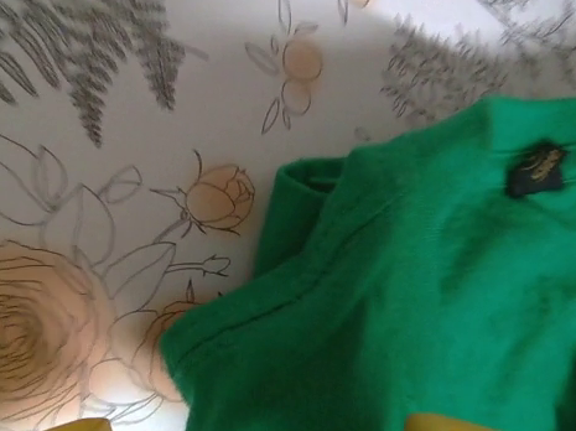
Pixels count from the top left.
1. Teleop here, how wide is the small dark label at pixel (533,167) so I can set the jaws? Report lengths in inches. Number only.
0.6
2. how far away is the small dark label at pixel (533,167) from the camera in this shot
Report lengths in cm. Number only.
13.9
